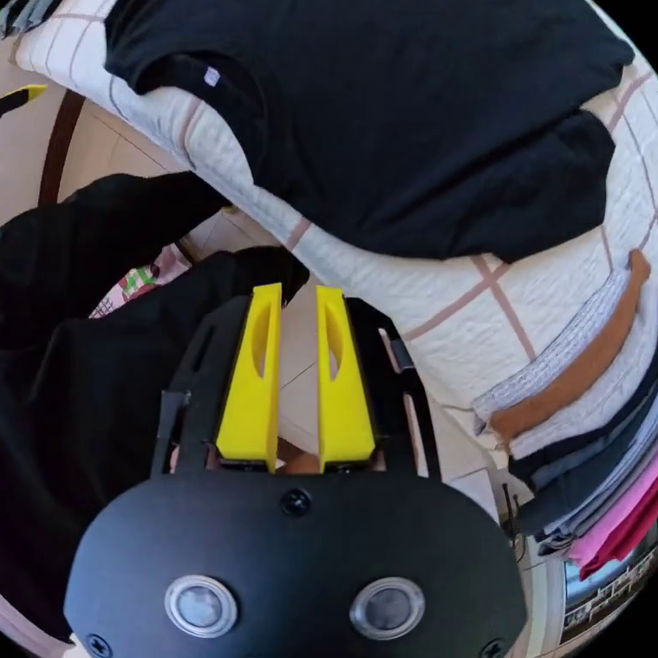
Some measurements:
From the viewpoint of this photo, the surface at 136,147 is 75.0 cm away.
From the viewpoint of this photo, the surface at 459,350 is 35.9 cm away.
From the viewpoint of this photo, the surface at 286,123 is 21.3 cm away.
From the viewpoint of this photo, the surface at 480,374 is 37.1 cm away.
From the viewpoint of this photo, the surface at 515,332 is 32.1 cm away.
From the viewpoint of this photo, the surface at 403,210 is 24.8 cm away.
